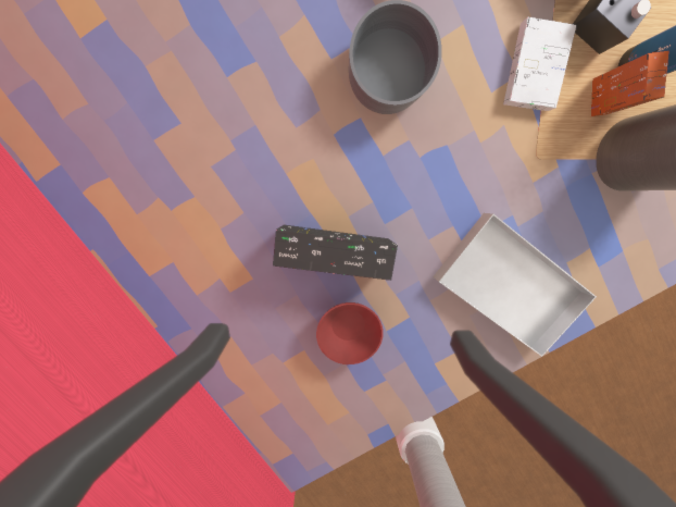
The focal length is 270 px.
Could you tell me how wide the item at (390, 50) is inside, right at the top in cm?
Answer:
approximately 11.8 cm
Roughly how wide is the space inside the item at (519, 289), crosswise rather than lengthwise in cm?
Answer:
approximately 13.7 cm
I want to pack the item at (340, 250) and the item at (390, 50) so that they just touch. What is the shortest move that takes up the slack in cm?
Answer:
approximately 19.3 cm
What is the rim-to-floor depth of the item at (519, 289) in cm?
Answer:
approximately 2.7 cm
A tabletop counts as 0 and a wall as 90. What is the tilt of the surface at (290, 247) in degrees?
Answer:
approximately 0 degrees
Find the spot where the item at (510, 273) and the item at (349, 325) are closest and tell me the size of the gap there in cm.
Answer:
approximately 11.9 cm
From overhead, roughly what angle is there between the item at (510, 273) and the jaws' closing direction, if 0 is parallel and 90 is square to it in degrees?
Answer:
approximately 34 degrees
